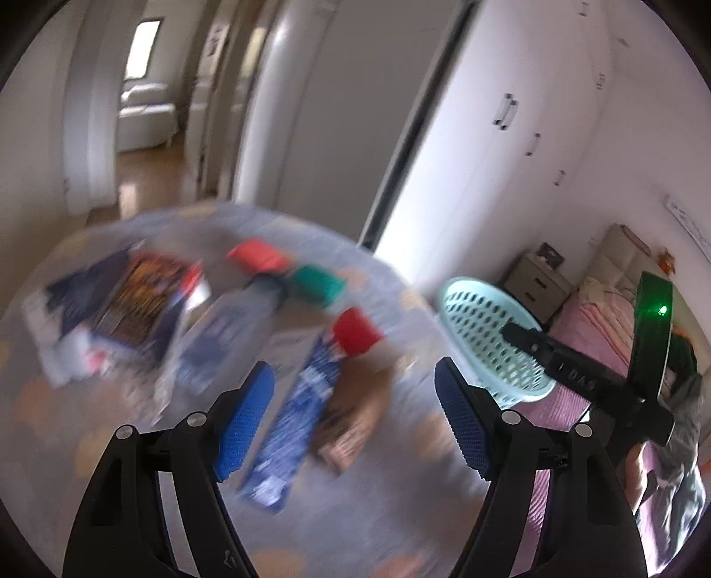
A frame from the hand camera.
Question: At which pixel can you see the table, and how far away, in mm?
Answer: 400,511, 164 mm

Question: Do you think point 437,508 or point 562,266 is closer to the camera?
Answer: point 437,508

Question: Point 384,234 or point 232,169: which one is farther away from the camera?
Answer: point 232,169

